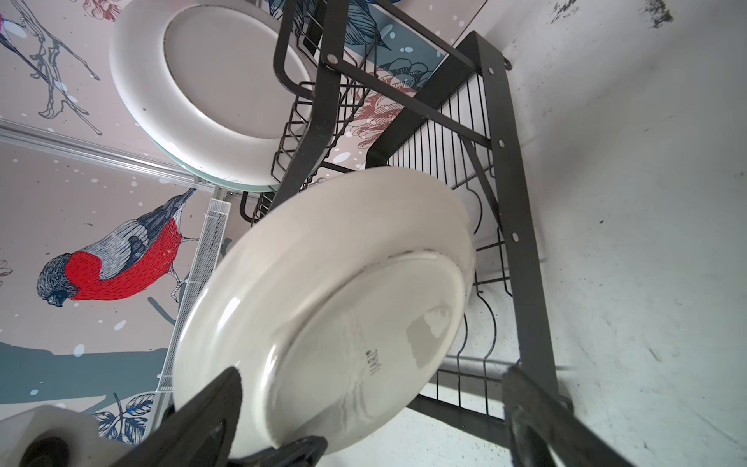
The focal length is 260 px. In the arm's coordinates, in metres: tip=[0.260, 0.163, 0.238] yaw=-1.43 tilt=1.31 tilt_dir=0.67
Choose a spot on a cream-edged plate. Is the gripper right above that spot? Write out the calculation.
Cream-edged plate: at (330, 305)
Where the gripper would land: (647, 381)
Gap right in the picture ≈ -0.012 m
Gap up in the picture ≈ 0.026 m
Picture right, in the arm's axes = (cos(yaw), sin(yaw)) = (cos(-1.43), sin(-1.43)) = (0.140, -0.990)
Picture up, in the arm's axes = (-sin(yaw), cos(yaw)) = (0.990, 0.140)
Move = gap right × picture right + gap up × picture up = -0.012 × (0.140, -0.990) + 0.026 × (0.990, 0.140) = (0.024, 0.016) m
New position = tip + move = (0.260, 0.163) + (0.024, 0.016) = (0.284, 0.179) m
Length of the move = √(0.024² + 0.016²) = 0.029 m
Lined up (within 0.02 m)? 0.029 ≥ 0.02, so no
